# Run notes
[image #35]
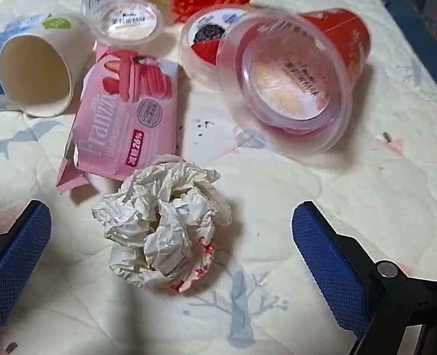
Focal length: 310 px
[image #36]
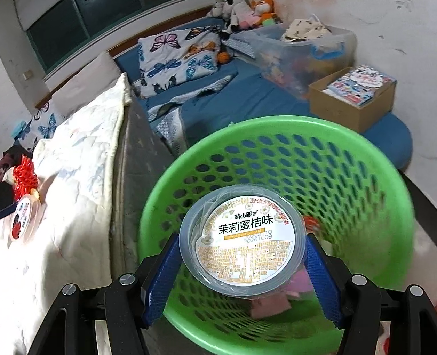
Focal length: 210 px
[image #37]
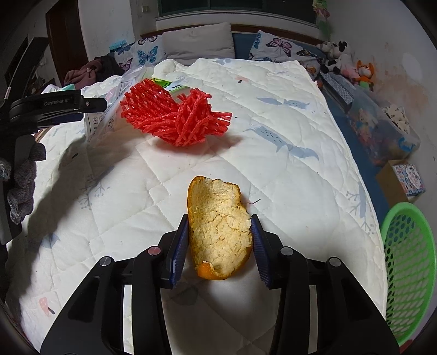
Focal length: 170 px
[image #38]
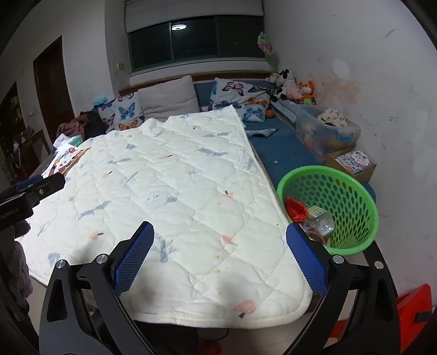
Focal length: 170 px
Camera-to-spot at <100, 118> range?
Roughly 1.504 meters from the viewpoint.

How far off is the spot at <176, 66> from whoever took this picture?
Roughly 1.985 meters from the viewpoint.

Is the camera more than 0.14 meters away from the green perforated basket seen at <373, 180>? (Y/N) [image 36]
Y.

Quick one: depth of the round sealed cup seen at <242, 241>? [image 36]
Approximately 0.114 meters.

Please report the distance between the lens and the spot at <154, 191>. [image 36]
0.247 meters from the camera.

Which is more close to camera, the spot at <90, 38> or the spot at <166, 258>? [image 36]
Should be the spot at <166, 258>.

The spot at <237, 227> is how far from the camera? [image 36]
Estimated at 0.120 meters.

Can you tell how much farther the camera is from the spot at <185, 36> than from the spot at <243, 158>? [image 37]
The spot at <185, 36> is 0.848 meters farther back.

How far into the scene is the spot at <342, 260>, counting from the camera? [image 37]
Looks like 0.101 meters.

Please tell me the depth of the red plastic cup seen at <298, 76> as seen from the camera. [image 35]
It's about 0.188 meters away.

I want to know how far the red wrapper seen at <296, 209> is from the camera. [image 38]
0.409 meters or so.

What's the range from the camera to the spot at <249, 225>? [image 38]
The camera is 0.257 meters from the spot at <249, 225>.

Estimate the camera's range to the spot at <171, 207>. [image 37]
It's 0.138 meters away.

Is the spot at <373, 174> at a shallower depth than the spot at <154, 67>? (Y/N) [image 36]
Y.

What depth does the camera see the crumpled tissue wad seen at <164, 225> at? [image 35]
Estimated at 0.124 meters.

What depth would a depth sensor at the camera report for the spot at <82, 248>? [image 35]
About 0.163 meters.

